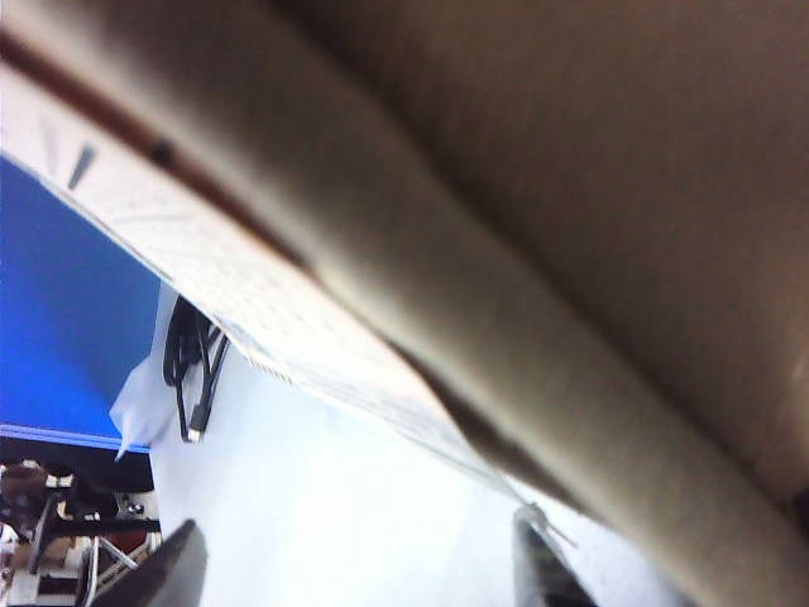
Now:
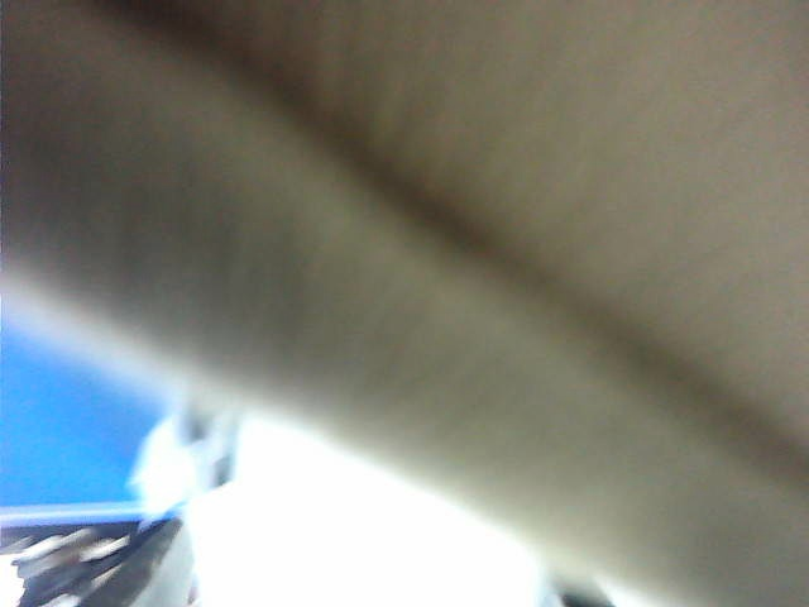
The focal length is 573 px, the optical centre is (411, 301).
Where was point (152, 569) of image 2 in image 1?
on the gripper
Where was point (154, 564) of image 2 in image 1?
on the gripper
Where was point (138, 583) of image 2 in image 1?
on the gripper
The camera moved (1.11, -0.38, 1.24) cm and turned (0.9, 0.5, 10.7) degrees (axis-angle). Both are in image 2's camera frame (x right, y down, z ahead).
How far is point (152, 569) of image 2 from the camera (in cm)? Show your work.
In image 1: it moves with the camera, so can't triangulate
Depth by eye ≈ 8.3 cm
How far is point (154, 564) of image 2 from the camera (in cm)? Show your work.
In image 1: it moves with the camera, so can't triangulate
Depth by eye ≈ 8.4 cm
